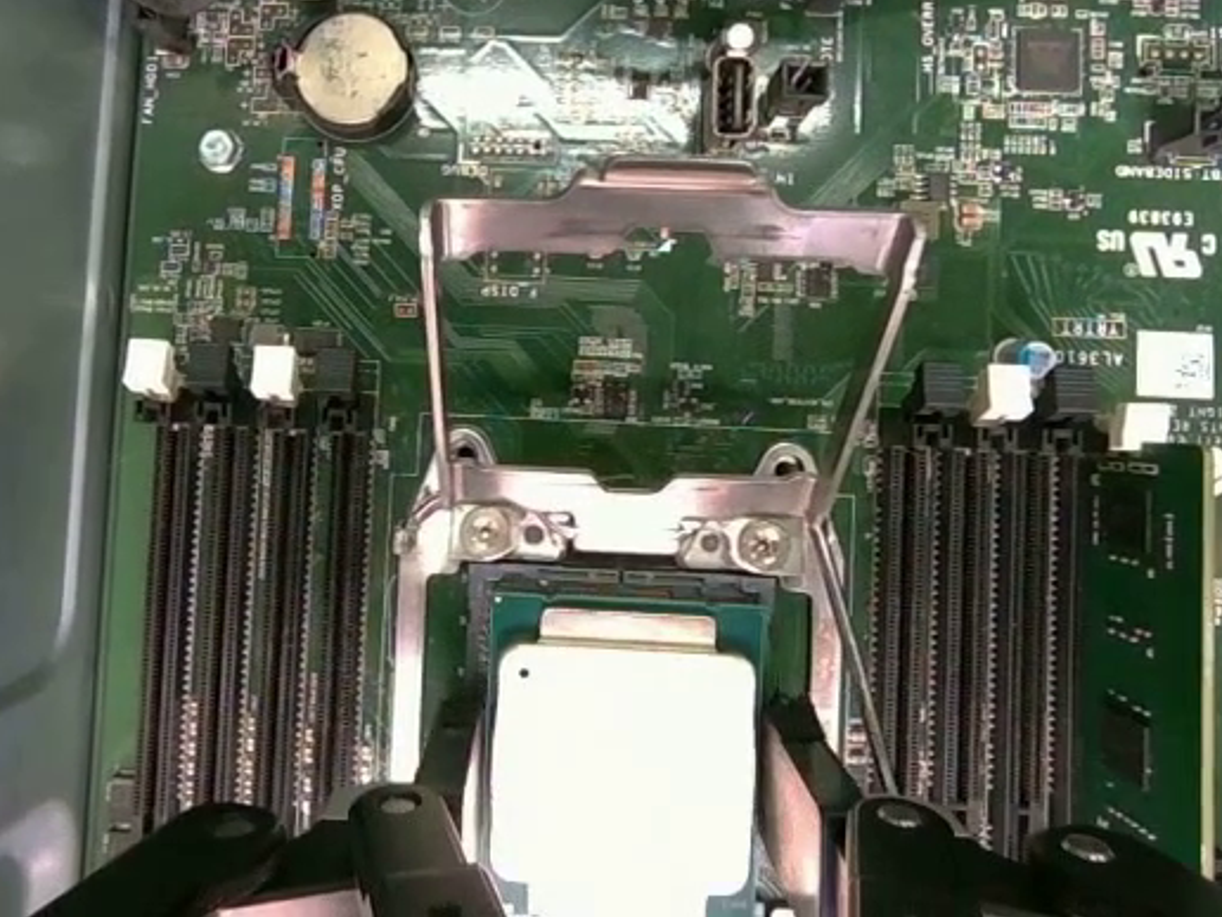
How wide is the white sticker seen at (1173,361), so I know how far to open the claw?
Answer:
1.3 cm
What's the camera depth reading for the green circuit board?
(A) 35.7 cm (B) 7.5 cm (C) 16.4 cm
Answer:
C
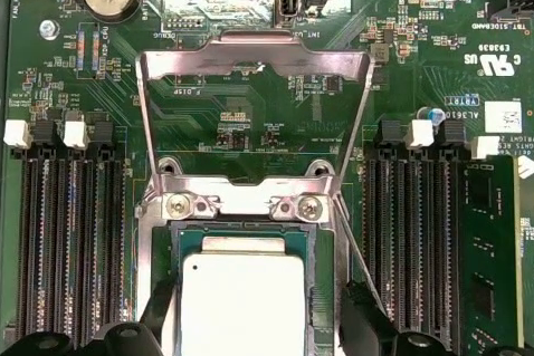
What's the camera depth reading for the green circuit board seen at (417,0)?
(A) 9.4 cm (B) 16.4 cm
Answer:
B
